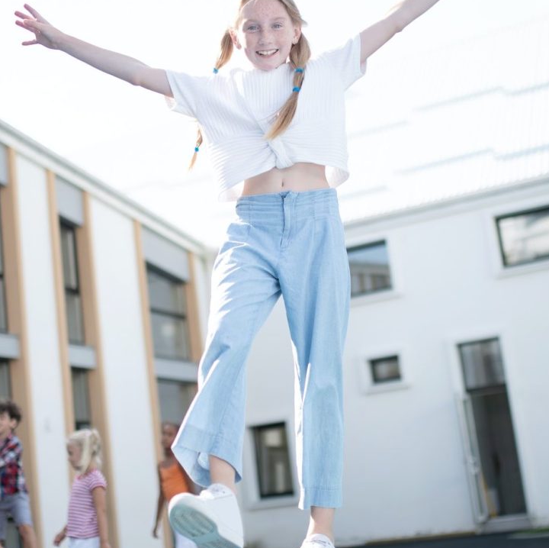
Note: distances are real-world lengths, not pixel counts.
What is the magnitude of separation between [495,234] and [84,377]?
721cm

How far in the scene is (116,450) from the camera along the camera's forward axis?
13.5 m

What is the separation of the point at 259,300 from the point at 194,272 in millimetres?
14527

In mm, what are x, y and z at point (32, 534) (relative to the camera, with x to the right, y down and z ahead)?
(-1941, 2088, 7524)

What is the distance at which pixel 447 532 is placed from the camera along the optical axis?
15.5 metres

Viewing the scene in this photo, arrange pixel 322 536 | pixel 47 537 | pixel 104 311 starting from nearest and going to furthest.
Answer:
1. pixel 322 536
2. pixel 47 537
3. pixel 104 311

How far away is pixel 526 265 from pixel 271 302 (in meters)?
13.2

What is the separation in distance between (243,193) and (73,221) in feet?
35.2

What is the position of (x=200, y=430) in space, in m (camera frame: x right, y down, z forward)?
(-0.22, 0.47, 2.84)

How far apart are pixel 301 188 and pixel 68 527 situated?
3787 mm

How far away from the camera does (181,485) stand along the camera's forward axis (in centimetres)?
776

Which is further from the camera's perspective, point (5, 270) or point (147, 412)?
point (147, 412)

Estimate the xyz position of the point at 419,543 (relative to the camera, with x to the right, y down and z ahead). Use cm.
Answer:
(221, 410, 1438)

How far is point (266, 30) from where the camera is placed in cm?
304

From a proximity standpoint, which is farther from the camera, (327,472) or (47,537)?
(47,537)

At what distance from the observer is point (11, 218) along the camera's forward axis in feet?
38.4

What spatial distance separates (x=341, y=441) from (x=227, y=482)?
15.8 inches

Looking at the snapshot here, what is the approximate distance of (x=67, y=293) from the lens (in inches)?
528

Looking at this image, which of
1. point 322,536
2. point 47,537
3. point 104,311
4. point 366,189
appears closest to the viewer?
point 322,536

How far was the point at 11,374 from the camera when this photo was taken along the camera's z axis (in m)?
11.5

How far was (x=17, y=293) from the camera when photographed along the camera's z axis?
1153cm

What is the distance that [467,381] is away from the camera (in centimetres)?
1604

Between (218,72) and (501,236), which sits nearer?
(218,72)
